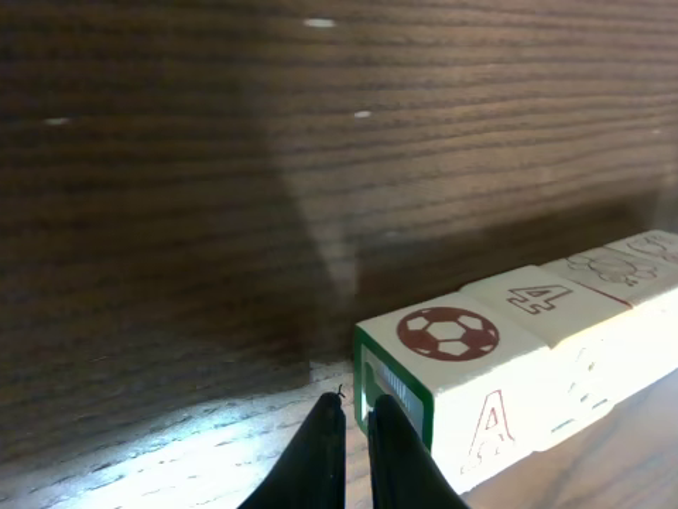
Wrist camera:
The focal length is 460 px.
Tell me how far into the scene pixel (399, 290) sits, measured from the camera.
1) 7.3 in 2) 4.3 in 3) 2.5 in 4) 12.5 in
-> 2
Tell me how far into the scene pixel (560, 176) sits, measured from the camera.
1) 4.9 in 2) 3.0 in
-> 1
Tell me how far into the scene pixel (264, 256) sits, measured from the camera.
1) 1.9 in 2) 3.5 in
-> 2
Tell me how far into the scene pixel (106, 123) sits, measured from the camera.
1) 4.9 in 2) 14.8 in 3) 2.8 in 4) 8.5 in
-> 3
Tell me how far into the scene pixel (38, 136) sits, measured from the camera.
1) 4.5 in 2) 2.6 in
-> 2
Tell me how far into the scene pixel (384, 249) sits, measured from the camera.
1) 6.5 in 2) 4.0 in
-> 2
